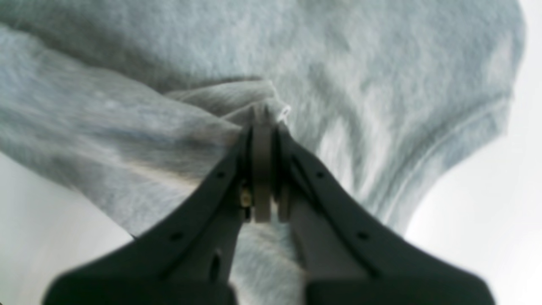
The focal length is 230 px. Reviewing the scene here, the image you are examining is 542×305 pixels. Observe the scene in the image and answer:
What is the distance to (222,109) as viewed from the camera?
136 millimetres

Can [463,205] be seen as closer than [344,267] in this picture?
No

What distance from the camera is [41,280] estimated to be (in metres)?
0.16

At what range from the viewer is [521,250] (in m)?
0.19

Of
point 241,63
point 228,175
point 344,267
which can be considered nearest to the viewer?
point 344,267

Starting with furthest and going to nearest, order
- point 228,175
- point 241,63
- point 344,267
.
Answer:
1. point 241,63
2. point 228,175
3. point 344,267

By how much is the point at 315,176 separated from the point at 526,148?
0.684 ft

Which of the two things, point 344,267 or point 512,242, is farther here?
point 512,242

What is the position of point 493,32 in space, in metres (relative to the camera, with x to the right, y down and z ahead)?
(0.152, -0.082, 0.156)

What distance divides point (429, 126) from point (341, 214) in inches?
5.14

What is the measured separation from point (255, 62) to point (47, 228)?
7.18 inches

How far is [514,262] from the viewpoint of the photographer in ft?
0.61

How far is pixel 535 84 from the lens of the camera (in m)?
0.17

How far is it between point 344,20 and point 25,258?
10.70 inches

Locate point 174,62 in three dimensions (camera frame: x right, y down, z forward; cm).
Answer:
(-5.8, -5.3, 13.7)

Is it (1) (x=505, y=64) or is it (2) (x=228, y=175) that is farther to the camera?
(1) (x=505, y=64)

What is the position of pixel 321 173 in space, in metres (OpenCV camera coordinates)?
(0.018, 0.008, 0.085)

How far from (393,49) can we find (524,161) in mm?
143

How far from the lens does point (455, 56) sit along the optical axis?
0.506 ft

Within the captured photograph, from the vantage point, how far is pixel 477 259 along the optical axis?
0.19 m

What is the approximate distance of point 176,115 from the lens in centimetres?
12.6

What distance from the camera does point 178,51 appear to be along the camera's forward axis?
137 mm

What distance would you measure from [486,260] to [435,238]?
0.164 feet
